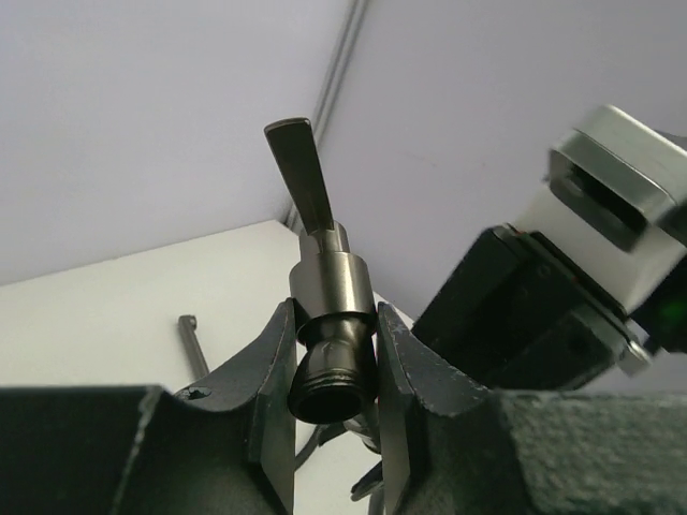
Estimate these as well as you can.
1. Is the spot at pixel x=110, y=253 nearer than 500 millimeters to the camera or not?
no
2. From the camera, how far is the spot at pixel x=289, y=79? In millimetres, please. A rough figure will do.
The spot at pixel x=289, y=79 sits 803 millimeters from the camera.
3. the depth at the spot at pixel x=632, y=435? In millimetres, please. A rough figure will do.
The spot at pixel x=632, y=435 sits 32 millimeters from the camera.
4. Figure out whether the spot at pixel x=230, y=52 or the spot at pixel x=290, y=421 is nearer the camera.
In the comparison between the spot at pixel x=290, y=421 and the spot at pixel x=230, y=52, the closer to the camera is the spot at pixel x=290, y=421.
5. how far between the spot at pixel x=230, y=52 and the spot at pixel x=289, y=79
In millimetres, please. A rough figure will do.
The vector from the spot at pixel x=230, y=52 to the spot at pixel x=289, y=79 has a length of 157 millimeters.
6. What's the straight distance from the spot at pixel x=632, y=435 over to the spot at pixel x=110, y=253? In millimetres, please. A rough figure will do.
The real-world distance between the spot at pixel x=632, y=435 and the spot at pixel x=110, y=253 is approximately 791 millimeters.
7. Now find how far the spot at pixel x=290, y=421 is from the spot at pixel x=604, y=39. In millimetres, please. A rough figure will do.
A straight line from the spot at pixel x=604, y=39 to the spot at pixel x=290, y=421 would be 757 millimeters long.
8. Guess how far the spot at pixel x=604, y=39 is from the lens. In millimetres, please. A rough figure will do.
Measured from the camera, the spot at pixel x=604, y=39 is 626 millimeters away.
